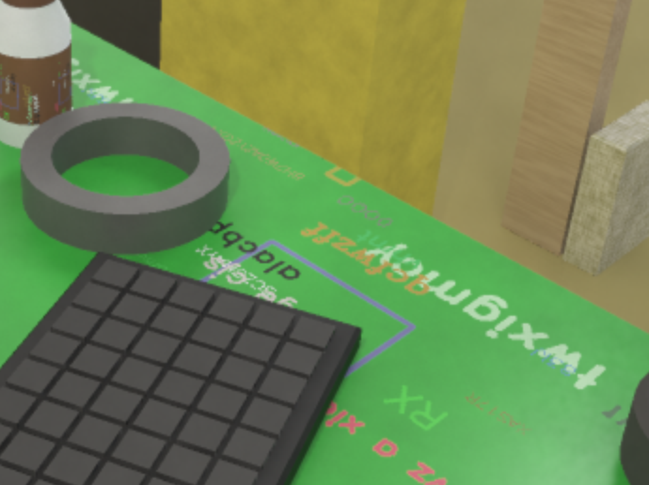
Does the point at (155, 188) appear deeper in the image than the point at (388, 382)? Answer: yep
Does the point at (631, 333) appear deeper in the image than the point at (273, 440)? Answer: yep
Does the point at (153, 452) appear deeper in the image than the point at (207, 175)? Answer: nope
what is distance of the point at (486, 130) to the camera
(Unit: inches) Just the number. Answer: 94.2
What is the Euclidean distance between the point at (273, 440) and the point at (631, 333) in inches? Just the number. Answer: 7.6
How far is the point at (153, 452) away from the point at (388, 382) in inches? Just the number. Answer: 4.7
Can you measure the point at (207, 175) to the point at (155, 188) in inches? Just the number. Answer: 1.7
